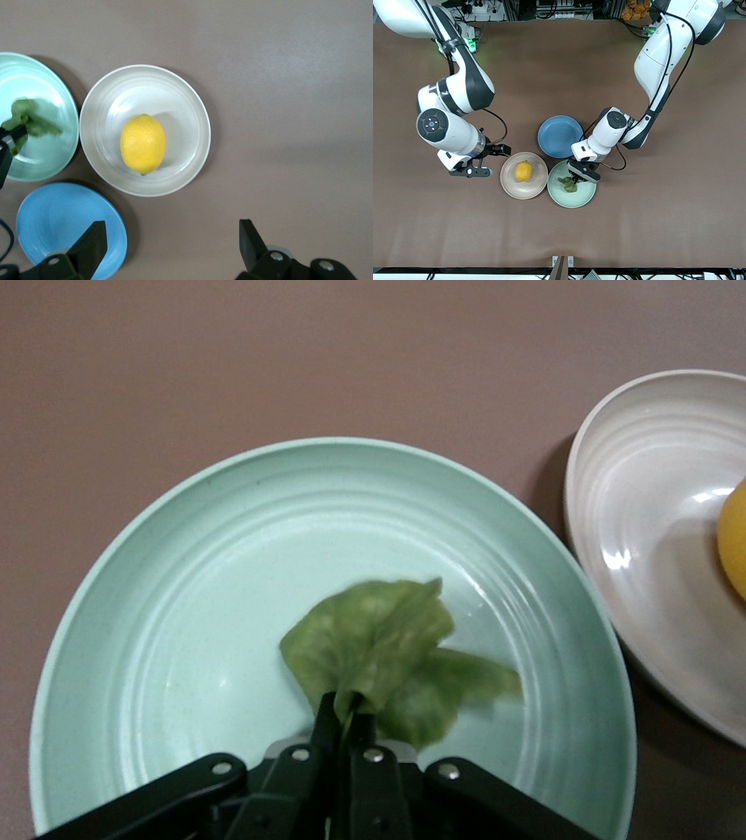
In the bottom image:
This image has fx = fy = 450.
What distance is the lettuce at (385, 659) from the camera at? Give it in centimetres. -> 14.7 cm
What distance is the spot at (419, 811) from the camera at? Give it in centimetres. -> 10.1 cm
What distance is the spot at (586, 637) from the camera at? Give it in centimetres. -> 16.7 cm
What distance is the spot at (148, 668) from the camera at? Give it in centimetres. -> 15.7 cm
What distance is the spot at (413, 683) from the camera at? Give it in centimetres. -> 15.6 cm
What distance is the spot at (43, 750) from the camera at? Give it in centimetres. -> 13.0 cm
